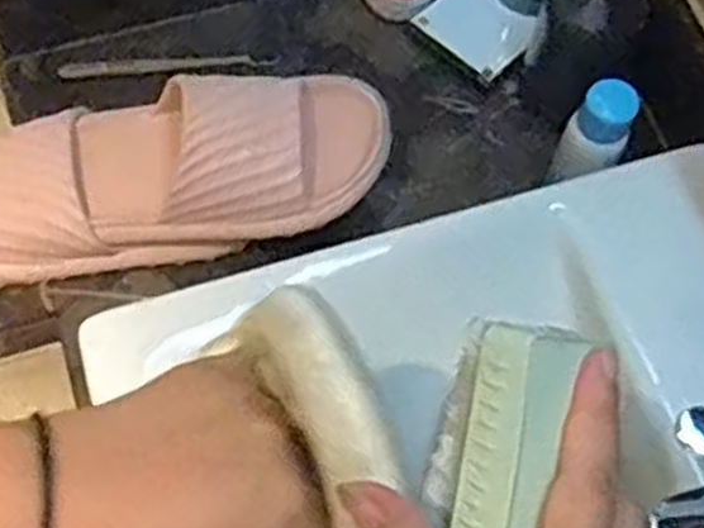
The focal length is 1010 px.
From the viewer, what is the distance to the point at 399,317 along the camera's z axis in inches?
24.71

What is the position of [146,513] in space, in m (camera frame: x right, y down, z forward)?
(-0.069, 0.084, 0.333)

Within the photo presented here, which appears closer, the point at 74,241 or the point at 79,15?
the point at 74,241

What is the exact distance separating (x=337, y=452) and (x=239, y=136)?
345 mm

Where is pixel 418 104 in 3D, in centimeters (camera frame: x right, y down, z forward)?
(5.2, -12.6, 80.0)

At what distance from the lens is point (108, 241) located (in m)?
0.705

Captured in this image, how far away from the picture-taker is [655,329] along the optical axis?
62.5 cm

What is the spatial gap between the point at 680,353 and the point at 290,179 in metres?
0.270

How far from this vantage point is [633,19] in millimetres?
713

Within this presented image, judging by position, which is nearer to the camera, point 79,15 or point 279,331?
point 279,331

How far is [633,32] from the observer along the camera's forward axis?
2.353 feet

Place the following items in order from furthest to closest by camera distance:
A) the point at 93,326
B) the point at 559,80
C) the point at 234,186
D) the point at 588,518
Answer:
the point at 559,80 > the point at 234,186 > the point at 93,326 > the point at 588,518

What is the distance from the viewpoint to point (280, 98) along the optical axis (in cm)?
67.8

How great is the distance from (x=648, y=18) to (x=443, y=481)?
45.1 centimetres

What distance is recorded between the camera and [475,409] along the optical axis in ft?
1.205

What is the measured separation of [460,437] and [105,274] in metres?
0.416

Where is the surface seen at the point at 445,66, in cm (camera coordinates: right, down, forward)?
(7.4, -15.7, 80.9)

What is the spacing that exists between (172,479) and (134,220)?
381 millimetres

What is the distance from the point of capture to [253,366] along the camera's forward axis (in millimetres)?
403

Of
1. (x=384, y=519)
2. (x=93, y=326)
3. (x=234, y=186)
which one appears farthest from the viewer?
(x=234, y=186)

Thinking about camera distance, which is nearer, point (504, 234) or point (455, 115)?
point (504, 234)

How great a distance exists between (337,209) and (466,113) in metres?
0.160

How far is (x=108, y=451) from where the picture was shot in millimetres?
338
